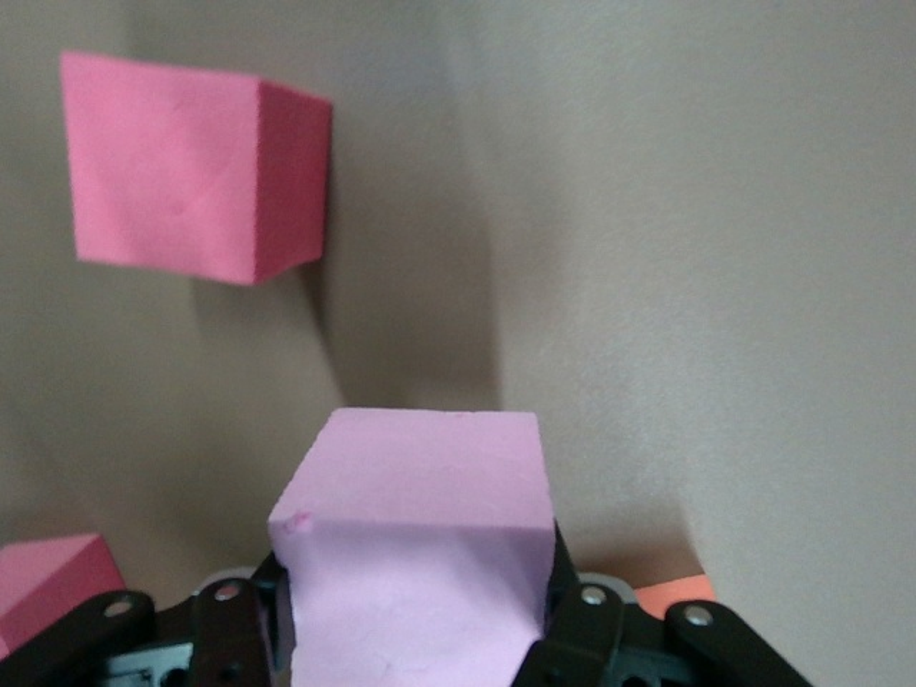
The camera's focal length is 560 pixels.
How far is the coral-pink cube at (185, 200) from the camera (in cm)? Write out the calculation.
True size ≈ 5.9 cm
Endpoints: (176, 272), (202, 70)
Apparent size = sqrt((202 - 176)^2 + (272 - 70)^2) = 204 px
Depth = focal length * true size / apparent size = 560 * 5.9 / 204 = 16.2 cm
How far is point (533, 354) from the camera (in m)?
0.23
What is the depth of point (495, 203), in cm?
21.1
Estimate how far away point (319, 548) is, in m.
0.12
